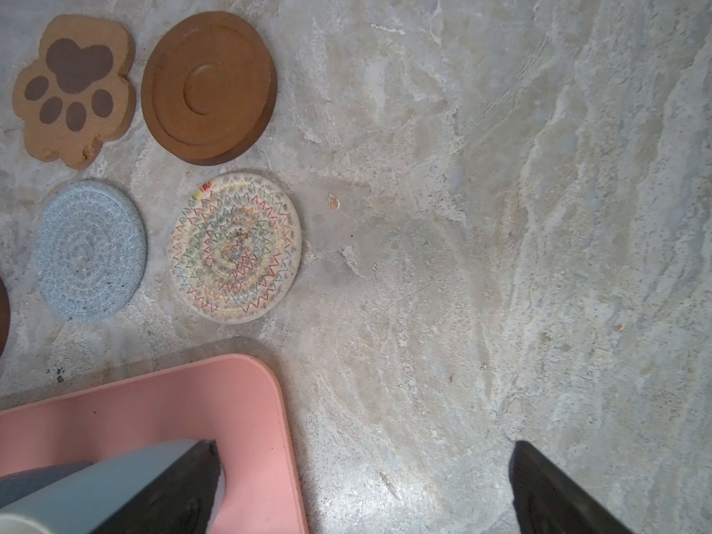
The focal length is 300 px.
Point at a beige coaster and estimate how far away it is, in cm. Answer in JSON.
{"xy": [236, 247], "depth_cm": 22.5}
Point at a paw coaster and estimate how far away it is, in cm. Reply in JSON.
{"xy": [77, 88], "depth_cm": 25.6}
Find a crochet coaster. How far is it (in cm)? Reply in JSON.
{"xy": [90, 250], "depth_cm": 24.4}
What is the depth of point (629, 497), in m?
0.18
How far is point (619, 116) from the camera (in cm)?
19.5
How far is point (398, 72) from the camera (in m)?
0.22
